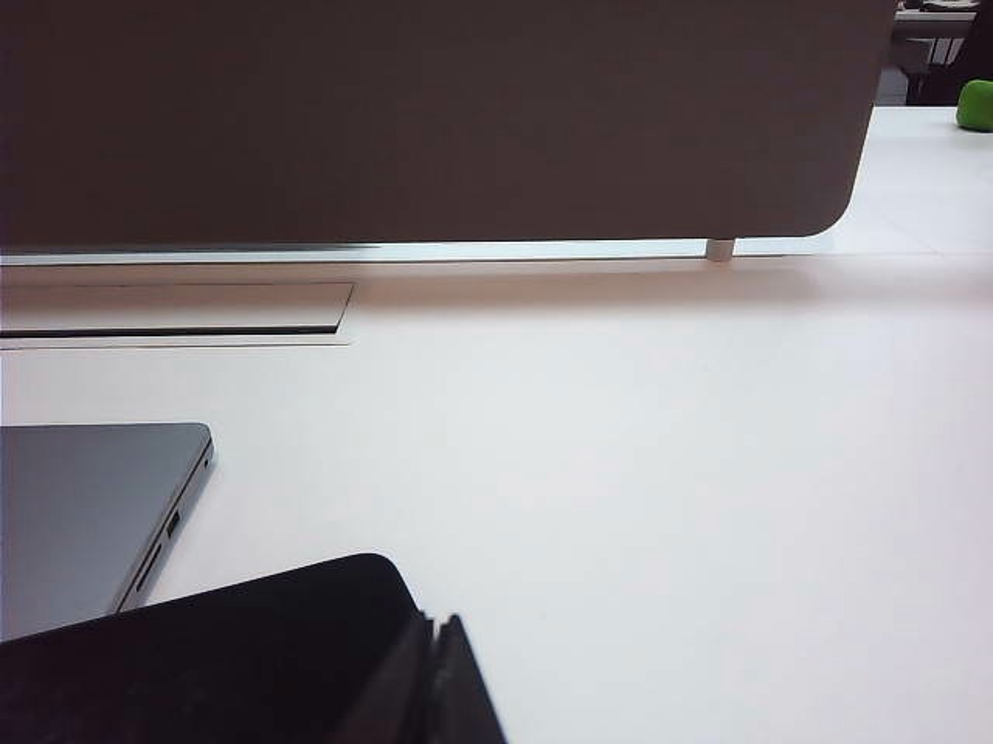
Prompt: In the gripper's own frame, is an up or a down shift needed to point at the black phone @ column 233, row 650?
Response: Down.

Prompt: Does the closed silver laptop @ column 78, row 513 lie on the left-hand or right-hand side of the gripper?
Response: Left.

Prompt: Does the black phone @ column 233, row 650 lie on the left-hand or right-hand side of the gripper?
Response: Left.

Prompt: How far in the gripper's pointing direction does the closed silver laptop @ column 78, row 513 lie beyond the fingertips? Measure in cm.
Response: 16.7 centimetres.

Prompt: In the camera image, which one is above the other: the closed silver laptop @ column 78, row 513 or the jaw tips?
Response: The closed silver laptop @ column 78, row 513.

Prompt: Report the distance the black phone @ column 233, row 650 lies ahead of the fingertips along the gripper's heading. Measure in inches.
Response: 3.8 inches.

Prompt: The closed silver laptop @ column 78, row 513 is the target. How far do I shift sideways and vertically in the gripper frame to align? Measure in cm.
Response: Left: 18.3 centimetres, then down: 13.6 centimetres.

